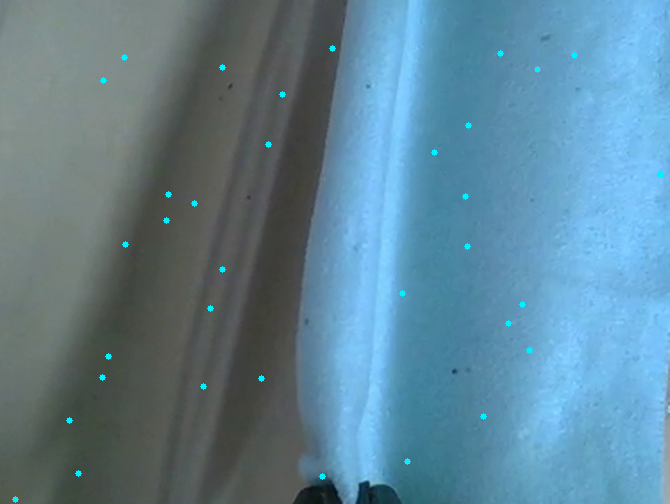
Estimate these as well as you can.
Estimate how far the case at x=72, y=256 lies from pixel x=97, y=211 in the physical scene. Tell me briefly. The distance is about 0.3 inches.
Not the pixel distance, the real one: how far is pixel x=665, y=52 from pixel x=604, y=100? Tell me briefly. Estimated: 0.7 inches.
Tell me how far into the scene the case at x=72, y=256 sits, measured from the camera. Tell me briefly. Roughly 4.4 inches.
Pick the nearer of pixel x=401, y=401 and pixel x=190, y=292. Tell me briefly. Pixel x=401, y=401 is closest.
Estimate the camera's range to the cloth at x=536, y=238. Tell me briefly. Around 4.2 inches.
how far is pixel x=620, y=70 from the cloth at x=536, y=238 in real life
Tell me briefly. I get 1.3 inches.
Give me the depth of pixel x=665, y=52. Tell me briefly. 4.6 inches.
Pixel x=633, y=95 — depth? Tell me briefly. Looks like 4.5 inches.
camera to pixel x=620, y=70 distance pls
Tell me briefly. Depth: 4.5 inches.
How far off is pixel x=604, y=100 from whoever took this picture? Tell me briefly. It's about 4.4 inches away.
